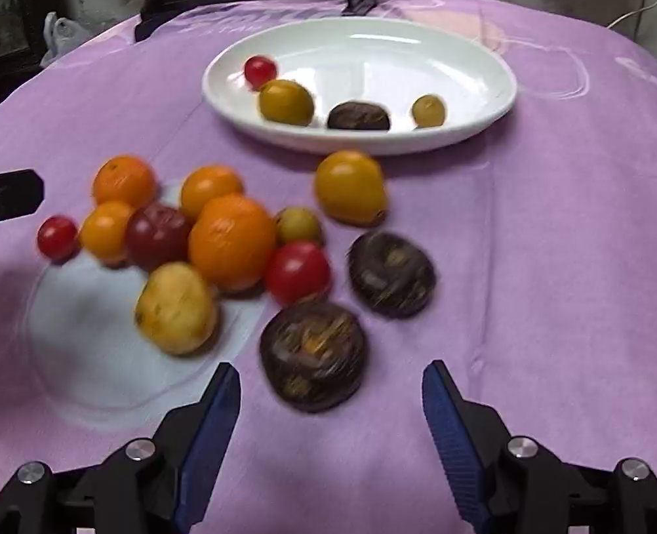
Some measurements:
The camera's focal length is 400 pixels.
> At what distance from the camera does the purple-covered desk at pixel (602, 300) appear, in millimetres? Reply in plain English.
The z-distance from the camera to the purple-covered desk at pixel (602, 300) is 173 millimetres.
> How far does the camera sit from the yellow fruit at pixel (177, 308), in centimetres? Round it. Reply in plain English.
The depth of the yellow fruit at pixel (177, 308) is 16 centimetres.
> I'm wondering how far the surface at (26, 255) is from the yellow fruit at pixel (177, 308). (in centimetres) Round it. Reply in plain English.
The direct distance between the yellow fruit at pixel (177, 308) and the surface at (26, 255) works out to 16 centimetres.
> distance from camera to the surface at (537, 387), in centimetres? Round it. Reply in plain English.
In camera coordinates, the surface at (537, 387) has a depth of 15 centimetres.
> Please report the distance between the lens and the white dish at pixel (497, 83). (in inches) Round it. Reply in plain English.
The white dish at pixel (497, 83) sits 12 inches from the camera.
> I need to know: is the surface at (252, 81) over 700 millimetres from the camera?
nope
